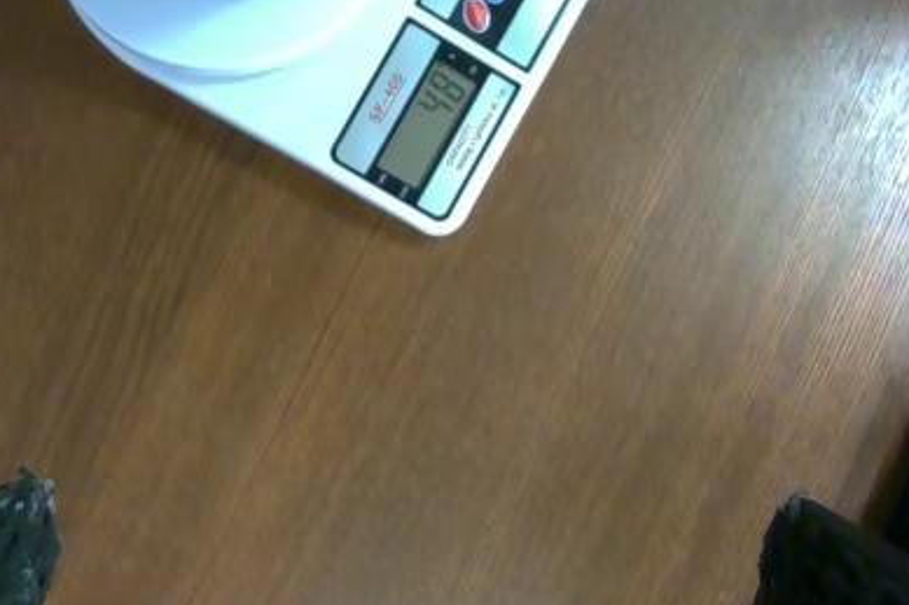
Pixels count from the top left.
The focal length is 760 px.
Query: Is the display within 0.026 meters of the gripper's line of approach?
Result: Yes
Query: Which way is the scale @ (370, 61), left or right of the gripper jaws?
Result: left
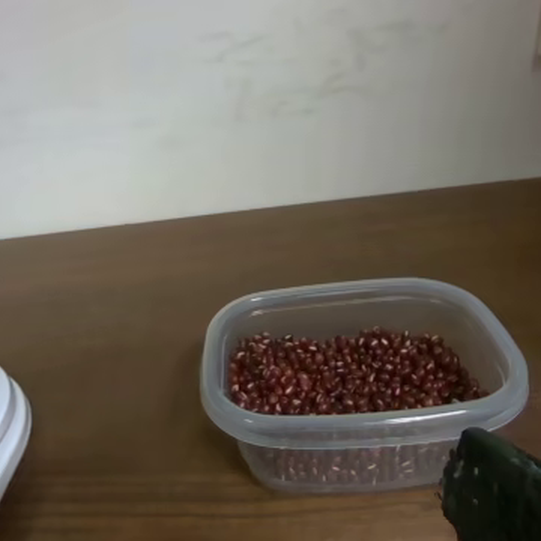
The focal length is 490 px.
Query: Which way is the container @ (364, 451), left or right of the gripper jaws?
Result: right
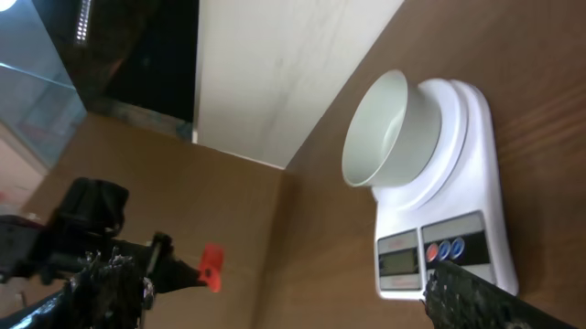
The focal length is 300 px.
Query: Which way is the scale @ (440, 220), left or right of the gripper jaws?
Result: right
